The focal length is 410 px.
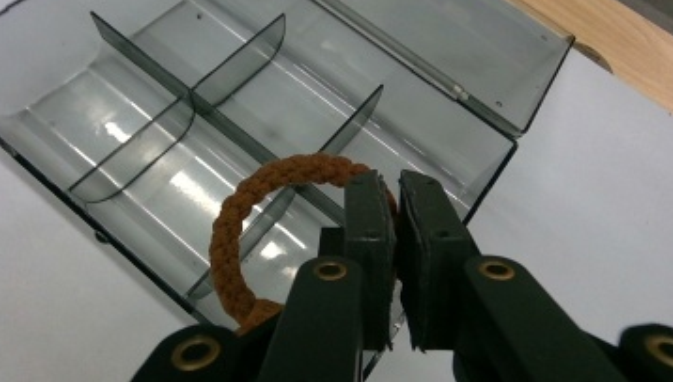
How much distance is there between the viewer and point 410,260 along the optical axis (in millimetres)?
81

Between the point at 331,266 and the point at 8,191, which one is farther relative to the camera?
the point at 8,191

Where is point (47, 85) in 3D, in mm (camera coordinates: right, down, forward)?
(-131, -48, 189)

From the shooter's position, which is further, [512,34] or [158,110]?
[512,34]

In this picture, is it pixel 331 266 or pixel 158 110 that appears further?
pixel 158 110

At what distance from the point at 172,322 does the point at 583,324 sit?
0.176 meters

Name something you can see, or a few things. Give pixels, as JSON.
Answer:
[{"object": "brown braided cord ring", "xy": [239, 222]}]

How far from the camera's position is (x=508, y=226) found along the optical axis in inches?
7.61

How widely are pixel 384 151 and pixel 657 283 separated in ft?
0.483

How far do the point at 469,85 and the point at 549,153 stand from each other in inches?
2.93

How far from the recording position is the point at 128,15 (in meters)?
0.196

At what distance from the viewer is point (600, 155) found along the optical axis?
21.5 cm

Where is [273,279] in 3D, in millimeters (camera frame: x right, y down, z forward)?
(-26, 36, 171)

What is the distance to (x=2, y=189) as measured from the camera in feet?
0.568

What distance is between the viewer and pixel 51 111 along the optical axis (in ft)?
0.612

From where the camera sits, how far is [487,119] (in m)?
0.162

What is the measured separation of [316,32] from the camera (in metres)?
0.189

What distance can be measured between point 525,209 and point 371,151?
0.267 feet
